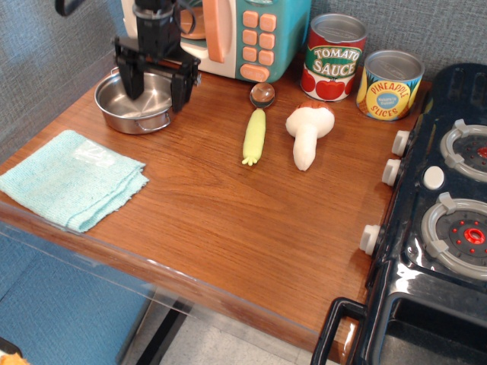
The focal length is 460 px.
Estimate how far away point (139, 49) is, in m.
0.490
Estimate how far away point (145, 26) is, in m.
0.468
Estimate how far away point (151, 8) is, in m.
0.455
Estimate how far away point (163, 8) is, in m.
0.458
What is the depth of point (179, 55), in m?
0.492
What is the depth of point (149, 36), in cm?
47.4
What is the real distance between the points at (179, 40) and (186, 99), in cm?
6.6
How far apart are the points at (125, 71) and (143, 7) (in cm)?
8.2
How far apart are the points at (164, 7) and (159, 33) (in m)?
0.025
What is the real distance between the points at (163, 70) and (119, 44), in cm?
5.5
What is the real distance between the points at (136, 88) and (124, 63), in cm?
3.8
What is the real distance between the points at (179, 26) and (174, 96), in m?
0.074
